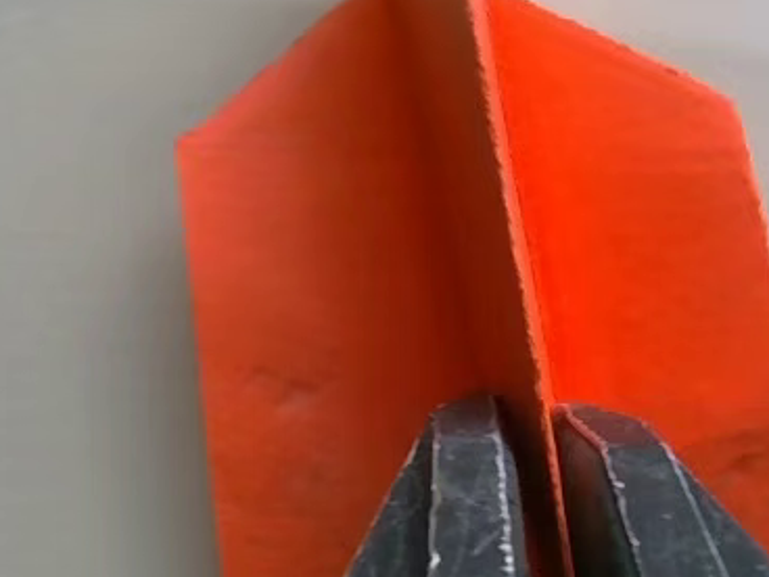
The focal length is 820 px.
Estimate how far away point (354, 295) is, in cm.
11.0
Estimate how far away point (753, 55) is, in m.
0.153
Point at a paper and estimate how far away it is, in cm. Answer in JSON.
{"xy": [406, 277], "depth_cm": 11.2}
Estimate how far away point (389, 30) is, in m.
0.120
